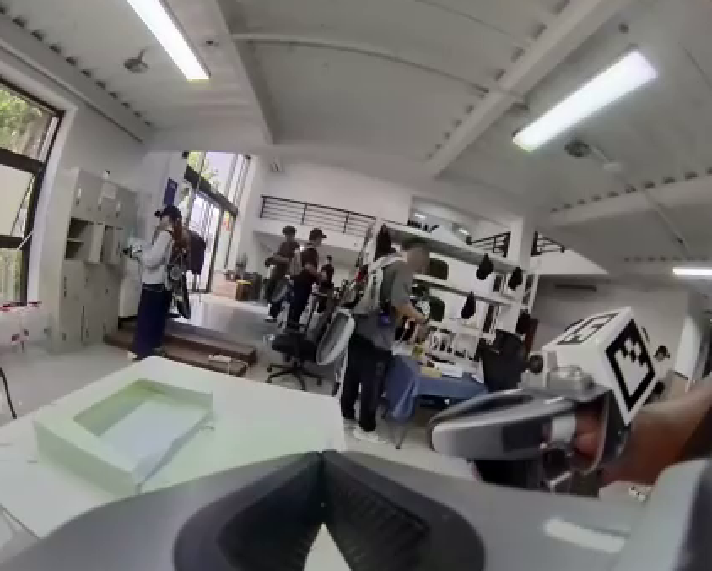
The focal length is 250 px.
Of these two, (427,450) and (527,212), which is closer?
(427,450)

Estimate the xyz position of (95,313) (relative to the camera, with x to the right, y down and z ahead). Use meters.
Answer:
(-2.865, 0.191, 1.945)

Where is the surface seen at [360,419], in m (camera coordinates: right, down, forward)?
(0.062, 1.099, 1.925)

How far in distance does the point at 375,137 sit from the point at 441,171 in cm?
83.5

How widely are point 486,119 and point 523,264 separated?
2.14 metres

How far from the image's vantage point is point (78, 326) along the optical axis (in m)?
1.69

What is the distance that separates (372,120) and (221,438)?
9.818 feet

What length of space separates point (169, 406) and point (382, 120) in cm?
295.8

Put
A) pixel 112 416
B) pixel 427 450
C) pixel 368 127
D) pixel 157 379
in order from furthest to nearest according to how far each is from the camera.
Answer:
pixel 368 127
pixel 427 450
pixel 157 379
pixel 112 416

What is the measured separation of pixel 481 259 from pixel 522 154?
47.02 inches

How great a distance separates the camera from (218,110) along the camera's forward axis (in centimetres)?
250.5

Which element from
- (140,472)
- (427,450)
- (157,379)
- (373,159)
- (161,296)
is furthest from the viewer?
(373,159)

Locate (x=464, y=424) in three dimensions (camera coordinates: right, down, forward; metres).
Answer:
(0.079, 0.093, 0.157)

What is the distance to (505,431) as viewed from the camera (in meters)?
0.14

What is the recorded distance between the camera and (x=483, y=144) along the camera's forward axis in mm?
2485

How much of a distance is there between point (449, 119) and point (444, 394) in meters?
2.45

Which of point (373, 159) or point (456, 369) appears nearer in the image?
point (456, 369)

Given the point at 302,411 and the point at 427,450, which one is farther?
the point at 427,450

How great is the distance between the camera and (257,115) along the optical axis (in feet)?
7.61

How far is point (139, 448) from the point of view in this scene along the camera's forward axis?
300 mm

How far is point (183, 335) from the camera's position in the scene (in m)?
2.60

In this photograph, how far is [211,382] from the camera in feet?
2.21

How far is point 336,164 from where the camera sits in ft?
10.04
